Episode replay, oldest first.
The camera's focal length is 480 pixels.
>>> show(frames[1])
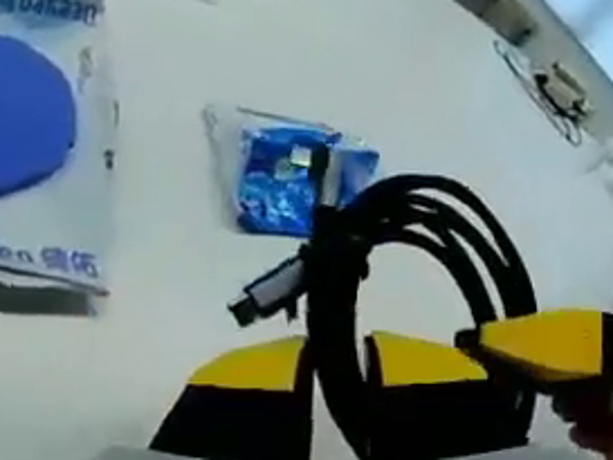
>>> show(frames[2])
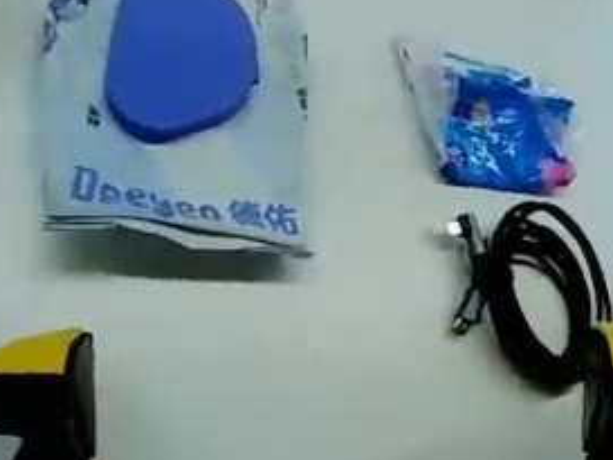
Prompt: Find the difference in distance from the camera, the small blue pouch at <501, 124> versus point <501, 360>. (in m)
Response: Approx. 0.065 meters

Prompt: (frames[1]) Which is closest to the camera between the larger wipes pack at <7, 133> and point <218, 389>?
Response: Point <218, 389>

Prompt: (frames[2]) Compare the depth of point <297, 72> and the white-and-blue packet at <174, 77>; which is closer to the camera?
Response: The white-and-blue packet at <174, 77>

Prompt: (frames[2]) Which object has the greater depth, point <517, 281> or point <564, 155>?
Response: Point <564, 155>

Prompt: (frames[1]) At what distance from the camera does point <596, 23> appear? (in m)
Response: Approx. 1.949 meters

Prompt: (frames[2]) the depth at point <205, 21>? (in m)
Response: Approx. 0.215 meters

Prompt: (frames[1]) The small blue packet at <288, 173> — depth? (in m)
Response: Approx. 0.338 meters

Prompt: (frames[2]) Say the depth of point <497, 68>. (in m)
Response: Approx. 0.334 meters

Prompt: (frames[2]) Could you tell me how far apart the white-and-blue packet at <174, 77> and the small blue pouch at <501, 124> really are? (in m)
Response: Approx. 0.209 meters

